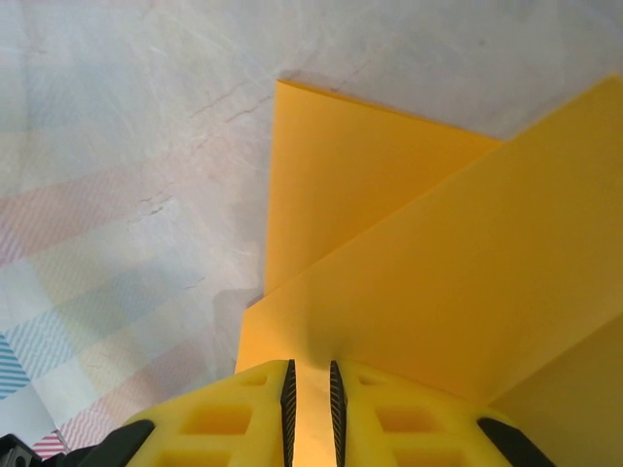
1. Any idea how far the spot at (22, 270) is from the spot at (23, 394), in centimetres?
Taking depth into account, the spot at (22, 270) and the spot at (23, 394) are 37.9 cm apart.
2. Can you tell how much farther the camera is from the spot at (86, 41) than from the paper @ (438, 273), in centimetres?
With the paper @ (438, 273) set to zero depth, the spot at (86, 41) sits at 4.1 cm.
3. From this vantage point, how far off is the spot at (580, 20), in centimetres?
Seen from the camera, the spot at (580, 20) lies at a depth of 4.4 cm.
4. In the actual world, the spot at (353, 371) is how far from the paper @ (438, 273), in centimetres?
The vector from the spot at (353, 371) to the paper @ (438, 273) has a length of 3.0 cm.
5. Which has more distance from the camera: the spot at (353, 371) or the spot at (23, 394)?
Of the pair the spot at (23, 394) and the spot at (353, 371), the one farther out is the spot at (23, 394).
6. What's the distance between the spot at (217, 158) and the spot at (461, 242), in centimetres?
distance from the spot at (217, 158) to the spot at (461, 242) is roughly 5.9 cm
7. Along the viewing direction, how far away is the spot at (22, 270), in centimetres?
In camera coordinates, the spot at (22, 270) has a depth of 27.2 cm.
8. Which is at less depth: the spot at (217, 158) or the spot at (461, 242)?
Checking the spot at (217, 158) against the spot at (461, 242), the one with less depth is the spot at (461, 242).
